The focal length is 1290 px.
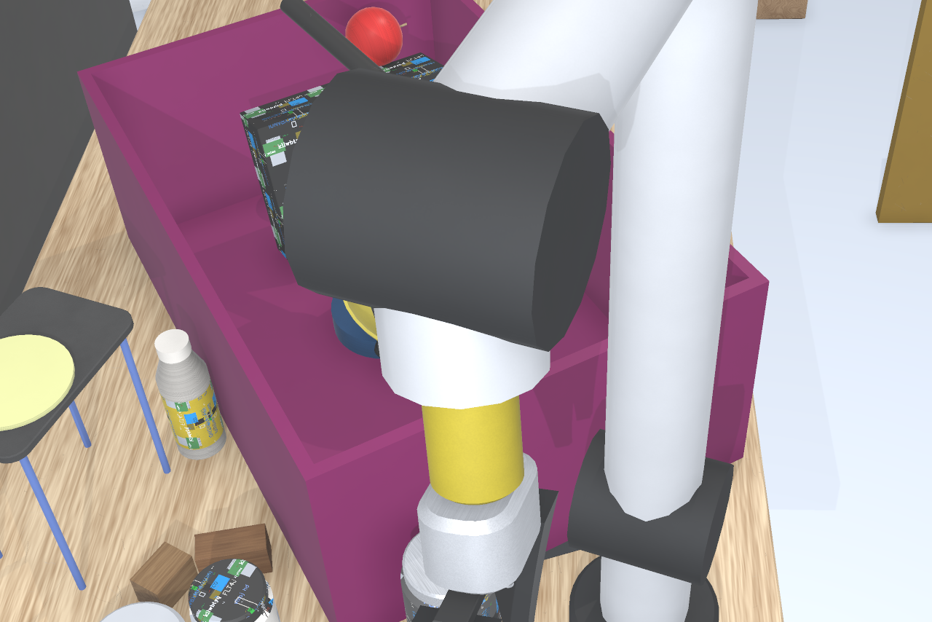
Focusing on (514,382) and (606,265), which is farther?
(606,265)

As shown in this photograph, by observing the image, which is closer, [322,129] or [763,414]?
[322,129]

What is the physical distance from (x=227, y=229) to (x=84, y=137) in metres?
0.54

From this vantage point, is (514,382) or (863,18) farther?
(863,18)

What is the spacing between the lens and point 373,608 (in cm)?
104.7

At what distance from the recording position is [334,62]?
4.681ft

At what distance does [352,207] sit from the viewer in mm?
466

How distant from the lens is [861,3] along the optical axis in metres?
3.27

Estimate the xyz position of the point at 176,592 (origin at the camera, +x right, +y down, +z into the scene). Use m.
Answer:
(-0.245, 0.238, 1.097)

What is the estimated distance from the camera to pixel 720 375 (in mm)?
1079

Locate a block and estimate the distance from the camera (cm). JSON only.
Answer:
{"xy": [164, 576], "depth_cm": 108.4}

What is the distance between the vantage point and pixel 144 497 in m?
1.19

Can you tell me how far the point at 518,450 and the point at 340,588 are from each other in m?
0.51

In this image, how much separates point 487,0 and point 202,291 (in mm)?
863

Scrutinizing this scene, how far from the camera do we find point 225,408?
47.30 inches

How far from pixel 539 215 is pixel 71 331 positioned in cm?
71.8

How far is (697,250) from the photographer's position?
727 mm

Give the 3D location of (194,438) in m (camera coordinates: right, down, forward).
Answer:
(-0.250, 0.118, 1.194)
